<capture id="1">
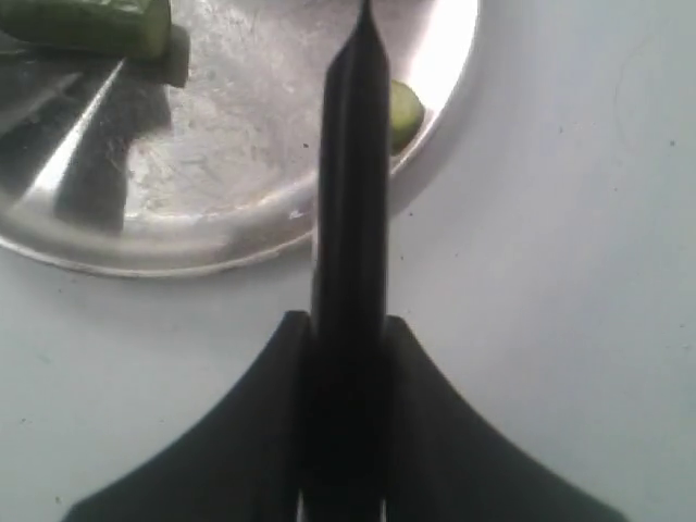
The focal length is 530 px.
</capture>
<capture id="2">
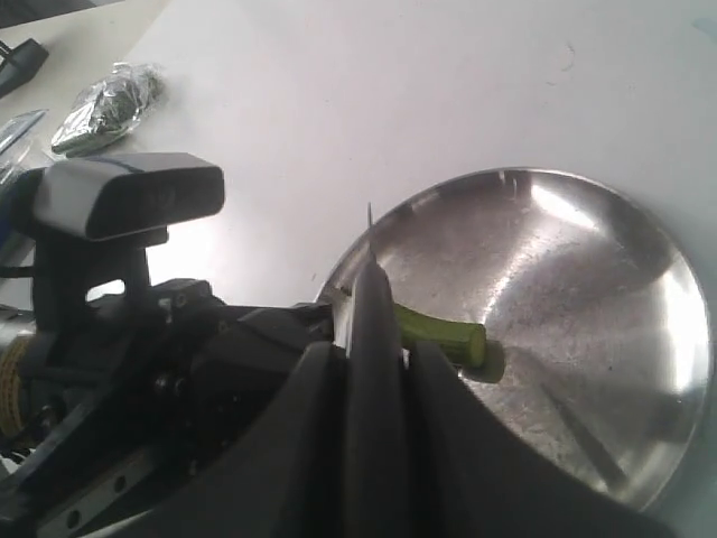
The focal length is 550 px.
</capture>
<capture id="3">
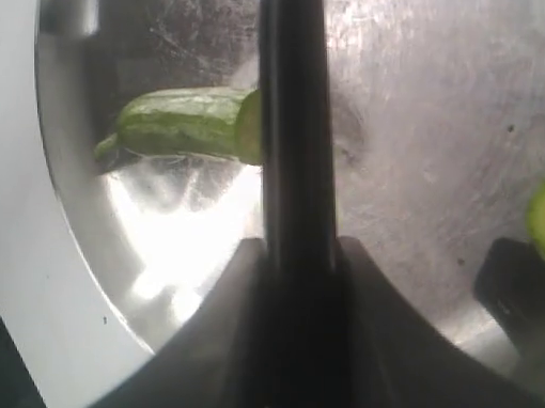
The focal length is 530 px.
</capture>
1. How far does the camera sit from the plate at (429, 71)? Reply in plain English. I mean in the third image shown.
Looks like 16.4 cm.
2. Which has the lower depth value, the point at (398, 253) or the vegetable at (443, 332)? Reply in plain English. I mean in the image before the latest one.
The vegetable at (443, 332), by the look of it.
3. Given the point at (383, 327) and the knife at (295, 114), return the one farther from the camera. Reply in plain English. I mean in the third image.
The knife at (295, 114) is farther.
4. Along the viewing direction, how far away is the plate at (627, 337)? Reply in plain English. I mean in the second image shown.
Its depth is about 31.8 cm.
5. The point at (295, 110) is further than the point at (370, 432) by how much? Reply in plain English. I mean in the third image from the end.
Roughly 14.1 cm.
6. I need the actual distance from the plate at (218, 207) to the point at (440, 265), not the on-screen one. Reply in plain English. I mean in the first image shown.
About 10.0 cm, straight-line.
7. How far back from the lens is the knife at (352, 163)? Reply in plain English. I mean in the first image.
The depth is 10.1 cm.
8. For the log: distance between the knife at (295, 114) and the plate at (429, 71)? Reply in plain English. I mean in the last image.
It comes to 7.4 cm.
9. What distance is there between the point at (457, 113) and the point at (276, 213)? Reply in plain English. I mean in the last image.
Close to 8.2 cm.
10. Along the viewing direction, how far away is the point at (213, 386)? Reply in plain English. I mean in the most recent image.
Around 7.6 cm.
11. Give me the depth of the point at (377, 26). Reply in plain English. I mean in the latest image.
The camera is 17.3 cm from the point at (377, 26).
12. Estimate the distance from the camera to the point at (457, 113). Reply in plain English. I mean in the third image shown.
Estimated at 16.0 cm.
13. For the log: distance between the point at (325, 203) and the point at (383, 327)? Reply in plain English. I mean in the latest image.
My estimate is 3.1 cm.
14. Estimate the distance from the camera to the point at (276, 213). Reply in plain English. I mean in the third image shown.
Approximately 10.9 cm.
